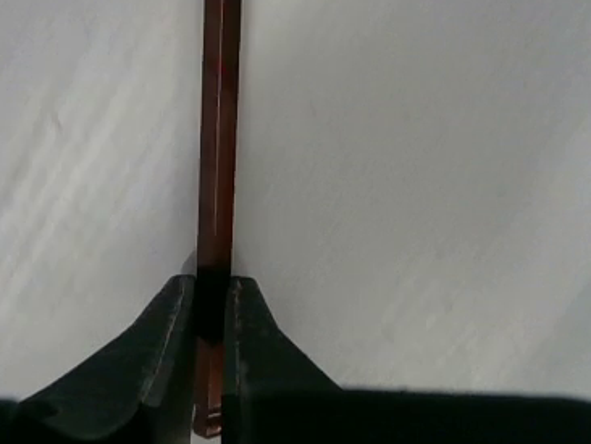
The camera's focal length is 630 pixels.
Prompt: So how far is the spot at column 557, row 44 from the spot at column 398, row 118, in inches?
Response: 1.4in.

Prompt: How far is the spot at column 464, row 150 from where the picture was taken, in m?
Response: 0.142m.

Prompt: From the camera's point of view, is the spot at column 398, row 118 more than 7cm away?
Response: Yep.

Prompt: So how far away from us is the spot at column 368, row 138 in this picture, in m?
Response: 0.139m.

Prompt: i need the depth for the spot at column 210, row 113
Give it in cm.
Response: 13.3cm.

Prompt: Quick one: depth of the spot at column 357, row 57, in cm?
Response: 13.5cm.

